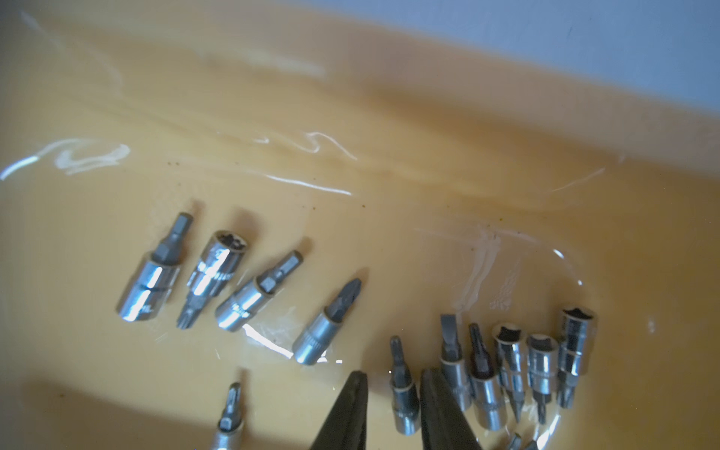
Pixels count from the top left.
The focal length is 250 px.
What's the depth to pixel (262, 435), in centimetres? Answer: 10.9 cm
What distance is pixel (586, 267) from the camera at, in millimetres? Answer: 98 mm
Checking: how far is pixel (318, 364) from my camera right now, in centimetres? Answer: 10.3 cm
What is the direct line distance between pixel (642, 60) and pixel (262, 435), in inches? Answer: 7.9 in
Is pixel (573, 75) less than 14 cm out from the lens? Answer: yes
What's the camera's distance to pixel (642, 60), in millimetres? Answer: 89 mm
